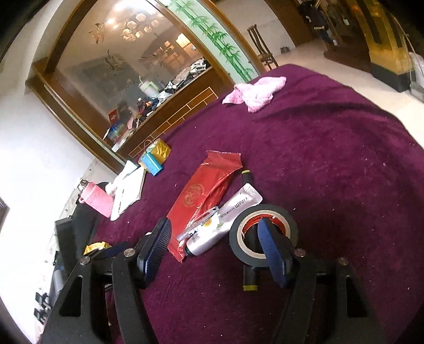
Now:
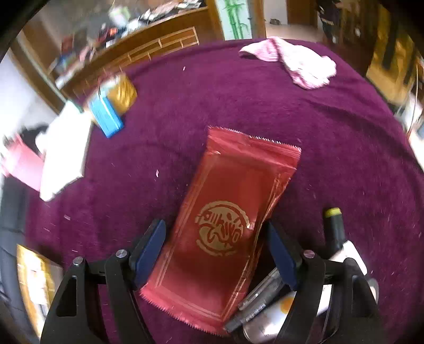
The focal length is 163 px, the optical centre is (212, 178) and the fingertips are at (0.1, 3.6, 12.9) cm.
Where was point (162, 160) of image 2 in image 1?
[178, 178]
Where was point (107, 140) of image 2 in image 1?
[154, 178]
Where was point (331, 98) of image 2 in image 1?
[273, 107]
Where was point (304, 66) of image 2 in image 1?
[257, 96]
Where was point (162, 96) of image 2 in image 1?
[183, 147]
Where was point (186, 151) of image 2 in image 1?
[188, 171]
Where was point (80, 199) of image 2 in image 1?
[137, 210]
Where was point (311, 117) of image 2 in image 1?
[252, 129]
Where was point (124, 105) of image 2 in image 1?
[163, 156]
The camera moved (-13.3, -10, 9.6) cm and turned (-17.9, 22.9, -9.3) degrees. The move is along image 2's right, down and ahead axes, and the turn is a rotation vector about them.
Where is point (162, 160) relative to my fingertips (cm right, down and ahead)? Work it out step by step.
Same point in image 1: (178, 178)
Lens distortion: small
Without the rotation = (178, 178) rotated by (17.9, -22.9, 9.3) degrees = (99, 106)
Shift in x = 99 − 162 = -63 px
Pixels from centre = 99 − 212 = -113 px
Depth = (focal length × move right − pixels from centre × move ahead) ÷ shift = (163 × (-13.3) − (-113) × 9.6) ÷ (-63) = (-2167.9 − (-1084.8)) ÷ (-63) = -1083.1 ÷ (-63) = 17.2 cm
Right of the camera ≈ -5.6 cm
Down from the camera ≈ -2.0 cm
From the fingertips = (right, down, depth) − fingertips = (-5.6, -2.0, 17.2) − (0.1, 3.6, 12.9) = (-5.7, -5.6, 4.3) cm
Is that point where the fingertips would close? no
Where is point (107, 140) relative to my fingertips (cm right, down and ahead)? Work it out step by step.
Same point in image 1: (154, 178)
Lens distortion: too large to triangulate
Depth by eye ≈ 22.0 cm
Right of the camera ≈ -17.0 cm
Down from the camera ≈ -6.2 cm
From the fingertips = (right, down, depth) − fingertips = (-17.0, -6.2, 22.0) − (0.1, 3.6, 12.9) = (-17.1, -9.8, 9.1) cm
Is that point where the fingertips would close? no
